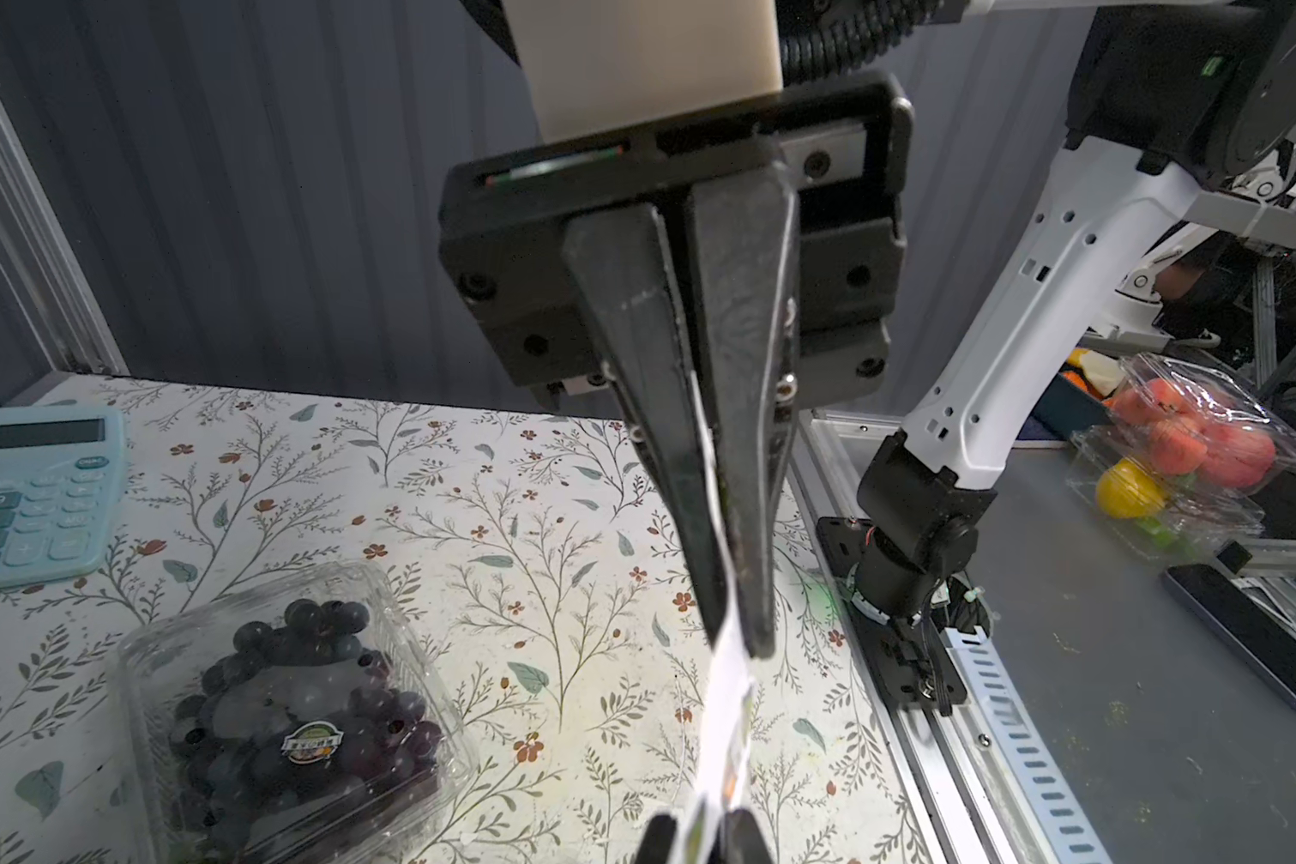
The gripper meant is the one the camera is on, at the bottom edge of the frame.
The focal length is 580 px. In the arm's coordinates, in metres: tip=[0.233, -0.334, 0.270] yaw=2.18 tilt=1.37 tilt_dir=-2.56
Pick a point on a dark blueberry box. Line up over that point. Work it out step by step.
Dark blueberry box: pixel (292, 739)
Spot straight below the gripper: (697, 836)
Gap right in the picture ≈ -0.172 m
Gap up in the picture ≈ 0.110 m
Picture right, in the arm's axes = (cos(yaw), sin(yaw)) = (cos(2.18), sin(2.18)) = (-0.572, 0.820)
Picture up, in the arm's axes = (-sin(yaw), cos(yaw)) = (-0.820, -0.572)
Move = gap right * picture right + gap up * picture up = -0.172 * (-0.572, 0.820) + 0.110 * (-0.820, -0.572) = (0.008, -0.204) m
Target = tip + move = (0.233, -0.334) + (0.008, -0.204) = (0.241, -0.538) m
Length of the move = sqrt(0.008^2 + (-0.204)^2) = 0.204 m
Lined up already (within 0.02 m)? 0.204 >= 0.02, so no
